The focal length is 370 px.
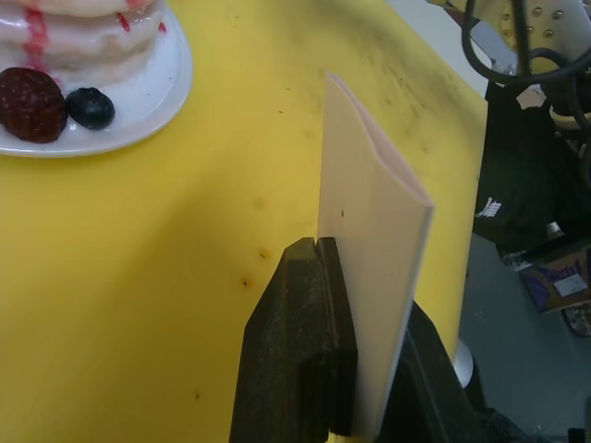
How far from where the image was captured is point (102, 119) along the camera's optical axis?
0.114 meters

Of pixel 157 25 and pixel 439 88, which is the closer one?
pixel 157 25

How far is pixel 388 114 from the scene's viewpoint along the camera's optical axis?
25.5 cm

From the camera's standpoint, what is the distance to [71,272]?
0.104 m

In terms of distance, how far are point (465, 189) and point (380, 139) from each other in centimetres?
23.6

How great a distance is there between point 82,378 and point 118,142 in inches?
2.79

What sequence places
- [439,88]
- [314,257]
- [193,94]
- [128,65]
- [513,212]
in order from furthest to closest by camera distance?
[513,212] > [439,88] > [193,94] > [128,65] > [314,257]

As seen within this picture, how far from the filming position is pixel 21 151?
101 mm

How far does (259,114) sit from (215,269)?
8.7cm

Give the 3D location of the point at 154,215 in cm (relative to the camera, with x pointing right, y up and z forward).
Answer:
(-4.9, 0.2, 12.6)

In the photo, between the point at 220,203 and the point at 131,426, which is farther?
the point at 220,203

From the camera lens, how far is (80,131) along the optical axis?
112mm

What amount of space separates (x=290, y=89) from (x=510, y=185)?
33.03 inches

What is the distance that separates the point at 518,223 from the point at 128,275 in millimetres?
1013

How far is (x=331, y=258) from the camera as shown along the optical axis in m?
0.074

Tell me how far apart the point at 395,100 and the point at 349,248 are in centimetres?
23.5

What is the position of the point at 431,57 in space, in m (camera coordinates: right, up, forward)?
(0.134, 0.161, 0.357)

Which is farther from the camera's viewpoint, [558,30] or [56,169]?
[558,30]

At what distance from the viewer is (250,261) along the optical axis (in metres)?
0.139

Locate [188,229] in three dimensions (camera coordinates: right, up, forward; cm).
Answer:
(-3.8, -0.3, 13.1)

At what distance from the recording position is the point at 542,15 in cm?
24.0

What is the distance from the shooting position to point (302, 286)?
0.068 meters

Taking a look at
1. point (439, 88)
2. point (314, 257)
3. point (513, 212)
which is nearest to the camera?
point (314, 257)
